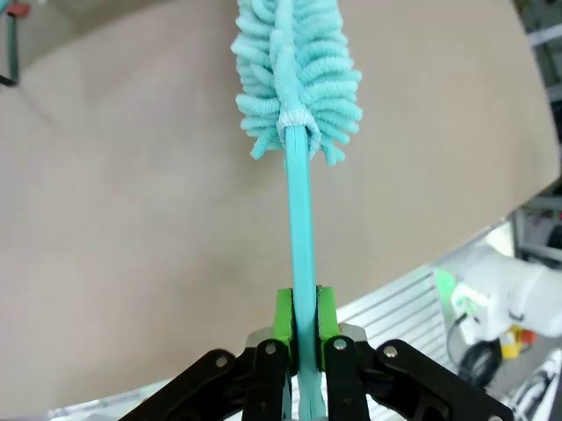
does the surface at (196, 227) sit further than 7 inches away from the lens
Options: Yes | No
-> Yes
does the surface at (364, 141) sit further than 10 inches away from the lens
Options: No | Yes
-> Yes
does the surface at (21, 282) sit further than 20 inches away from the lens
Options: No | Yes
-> No
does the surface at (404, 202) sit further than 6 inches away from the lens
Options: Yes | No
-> Yes
